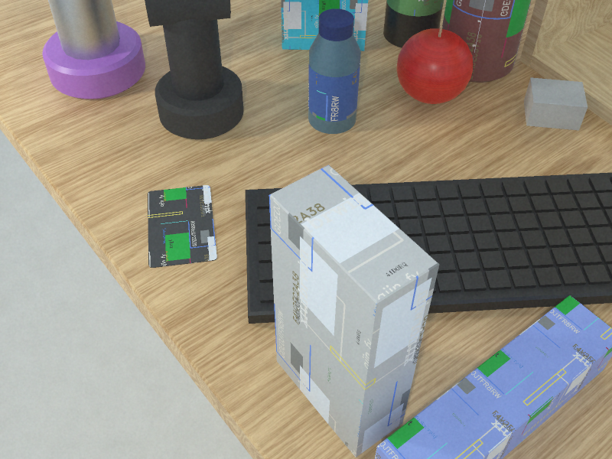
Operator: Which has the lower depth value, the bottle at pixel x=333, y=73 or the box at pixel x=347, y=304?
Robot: the box
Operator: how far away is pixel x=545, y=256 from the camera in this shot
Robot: 54.7 centimetres
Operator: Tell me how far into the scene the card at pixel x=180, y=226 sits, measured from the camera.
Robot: 58.7 centimetres
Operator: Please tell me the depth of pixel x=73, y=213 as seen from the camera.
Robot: 60.0 centimetres
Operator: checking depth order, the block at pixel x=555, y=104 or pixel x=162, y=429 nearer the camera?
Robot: the block at pixel x=555, y=104
